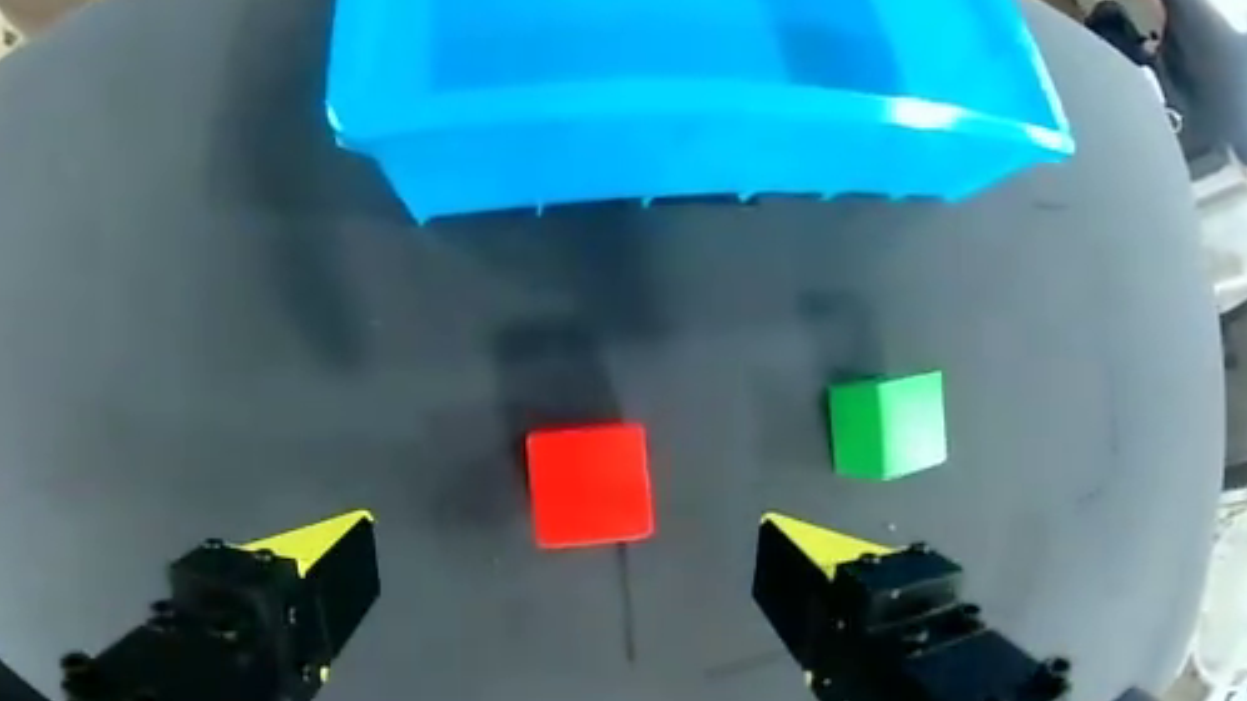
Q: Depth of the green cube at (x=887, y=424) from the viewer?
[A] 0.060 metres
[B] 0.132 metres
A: B
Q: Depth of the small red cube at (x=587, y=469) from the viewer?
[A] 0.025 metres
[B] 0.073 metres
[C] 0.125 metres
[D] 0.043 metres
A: C
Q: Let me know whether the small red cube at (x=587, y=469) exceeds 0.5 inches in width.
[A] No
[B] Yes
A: B
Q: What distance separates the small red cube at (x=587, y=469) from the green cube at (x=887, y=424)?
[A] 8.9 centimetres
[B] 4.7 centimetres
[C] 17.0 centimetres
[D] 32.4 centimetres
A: A
